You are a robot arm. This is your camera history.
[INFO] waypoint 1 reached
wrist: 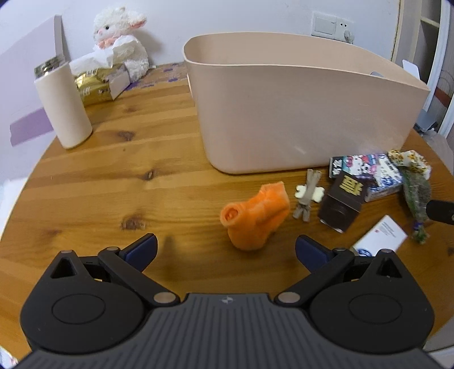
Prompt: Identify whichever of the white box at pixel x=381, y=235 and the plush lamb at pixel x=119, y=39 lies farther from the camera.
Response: plush lamb

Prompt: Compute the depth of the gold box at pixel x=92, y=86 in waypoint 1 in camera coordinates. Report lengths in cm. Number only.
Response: 36.8

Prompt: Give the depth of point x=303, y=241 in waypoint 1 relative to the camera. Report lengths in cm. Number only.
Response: 12.7

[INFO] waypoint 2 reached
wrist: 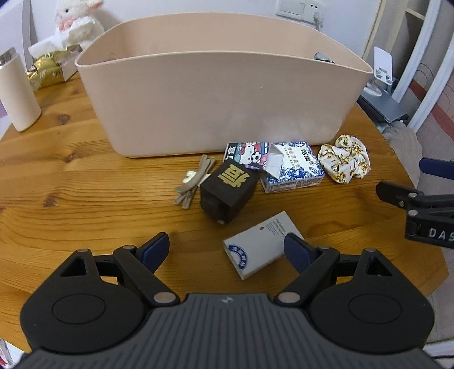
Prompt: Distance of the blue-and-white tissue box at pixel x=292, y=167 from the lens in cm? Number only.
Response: 20.0

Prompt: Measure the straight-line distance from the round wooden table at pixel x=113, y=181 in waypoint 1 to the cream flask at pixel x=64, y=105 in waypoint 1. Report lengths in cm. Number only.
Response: 16.2

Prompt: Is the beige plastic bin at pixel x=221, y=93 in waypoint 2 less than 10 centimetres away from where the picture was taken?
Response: nope

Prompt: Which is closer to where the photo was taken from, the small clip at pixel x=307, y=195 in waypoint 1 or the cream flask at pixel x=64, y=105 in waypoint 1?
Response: small clip

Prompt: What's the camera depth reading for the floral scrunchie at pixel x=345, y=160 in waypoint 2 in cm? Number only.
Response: 21.5

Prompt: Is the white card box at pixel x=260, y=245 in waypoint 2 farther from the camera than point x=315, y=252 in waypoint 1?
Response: yep

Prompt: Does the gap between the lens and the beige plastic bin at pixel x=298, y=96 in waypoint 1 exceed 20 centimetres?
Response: nope

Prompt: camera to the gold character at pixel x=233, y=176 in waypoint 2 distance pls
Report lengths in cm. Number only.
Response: 17.6

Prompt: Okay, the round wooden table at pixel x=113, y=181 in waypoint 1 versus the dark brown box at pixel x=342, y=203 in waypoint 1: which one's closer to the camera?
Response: dark brown box

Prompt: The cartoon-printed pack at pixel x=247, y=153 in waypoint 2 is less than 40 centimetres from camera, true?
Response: yep

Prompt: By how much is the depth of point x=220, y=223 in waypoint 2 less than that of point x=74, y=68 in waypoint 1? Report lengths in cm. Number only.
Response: 16.6

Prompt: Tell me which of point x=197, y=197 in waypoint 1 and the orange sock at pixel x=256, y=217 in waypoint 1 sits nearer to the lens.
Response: orange sock at pixel x=256, y=217 in waypoint 1

